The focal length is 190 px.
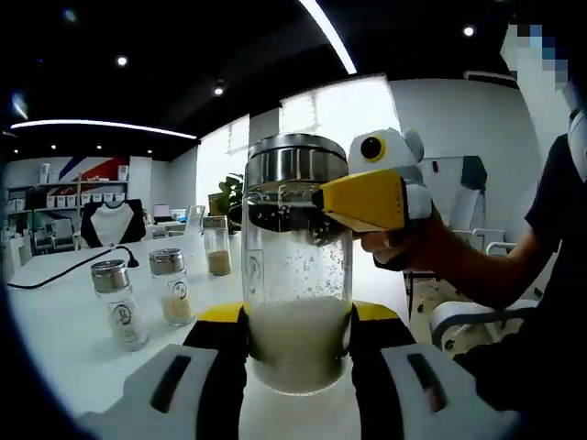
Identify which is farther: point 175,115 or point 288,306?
point 175,115

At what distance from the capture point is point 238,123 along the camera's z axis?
10.489 feet

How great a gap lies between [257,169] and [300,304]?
0.061 meters

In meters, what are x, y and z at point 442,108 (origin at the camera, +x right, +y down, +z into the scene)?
(1.746, -1.346, 1.578)

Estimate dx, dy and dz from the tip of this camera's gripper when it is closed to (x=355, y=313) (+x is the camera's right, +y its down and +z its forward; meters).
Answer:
(0.032, 0.000, -0.034)

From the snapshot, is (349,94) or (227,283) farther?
(349,94)

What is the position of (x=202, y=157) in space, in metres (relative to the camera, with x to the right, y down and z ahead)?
(-2.164, -1.366, 3.745)

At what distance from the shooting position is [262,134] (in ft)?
9.374

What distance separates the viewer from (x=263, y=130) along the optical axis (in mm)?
2845

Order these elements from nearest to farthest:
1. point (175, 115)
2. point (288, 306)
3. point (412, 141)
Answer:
point (288, 306), point (412, 141), point (175, 115)

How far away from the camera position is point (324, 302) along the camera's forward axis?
7.8 centimetres

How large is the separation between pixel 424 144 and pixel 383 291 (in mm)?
2240

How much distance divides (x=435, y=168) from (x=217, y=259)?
6.808ft

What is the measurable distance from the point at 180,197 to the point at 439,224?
510.3 cm

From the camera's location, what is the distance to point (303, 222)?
0.076 metres

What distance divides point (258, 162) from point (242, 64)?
289.1 centimetres

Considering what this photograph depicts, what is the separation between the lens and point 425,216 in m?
0.099

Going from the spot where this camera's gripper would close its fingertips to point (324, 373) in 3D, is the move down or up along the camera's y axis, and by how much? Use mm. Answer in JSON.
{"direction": "down", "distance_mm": 29}

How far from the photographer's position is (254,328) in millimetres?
81

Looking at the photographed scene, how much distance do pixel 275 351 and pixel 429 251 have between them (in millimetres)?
172

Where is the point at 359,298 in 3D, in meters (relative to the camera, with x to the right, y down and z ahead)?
(0.084, 0.113, 0.248)

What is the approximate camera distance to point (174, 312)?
0.545 ft

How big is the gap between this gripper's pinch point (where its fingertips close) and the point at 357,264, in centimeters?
32.0

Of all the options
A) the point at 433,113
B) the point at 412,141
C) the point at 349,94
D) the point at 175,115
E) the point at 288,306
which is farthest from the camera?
the point at 175,115

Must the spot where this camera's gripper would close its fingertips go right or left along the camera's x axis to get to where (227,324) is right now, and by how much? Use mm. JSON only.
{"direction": "left", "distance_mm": 33}

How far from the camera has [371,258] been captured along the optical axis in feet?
1.453

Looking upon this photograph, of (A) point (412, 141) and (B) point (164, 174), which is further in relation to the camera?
(B) point (164, 174)
